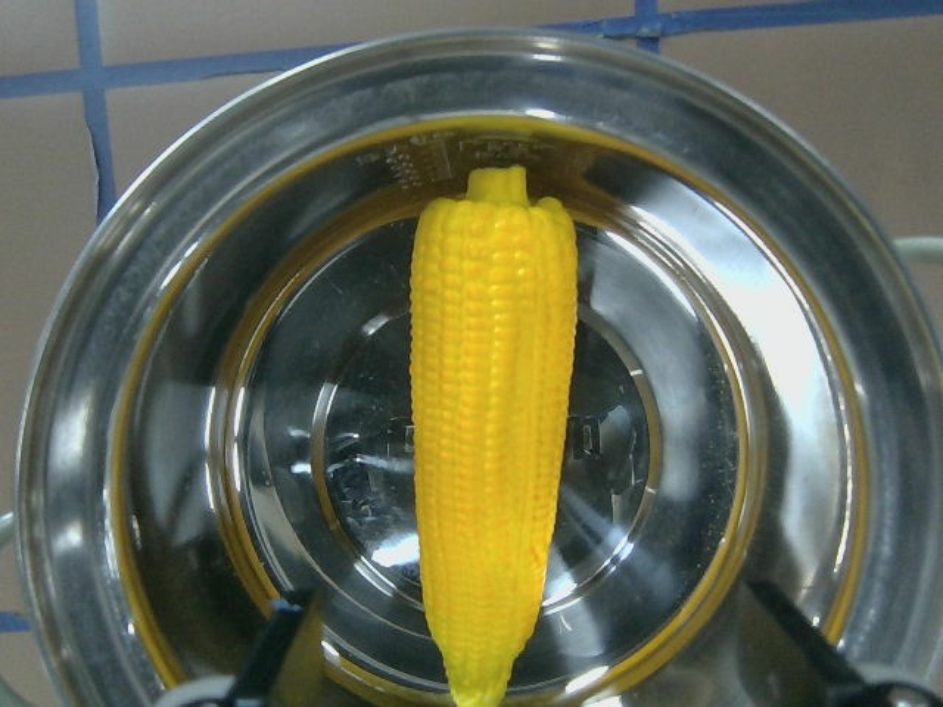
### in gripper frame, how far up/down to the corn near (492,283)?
up: 7.4 cm

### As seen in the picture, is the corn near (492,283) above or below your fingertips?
above

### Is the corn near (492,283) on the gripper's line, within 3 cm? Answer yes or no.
no

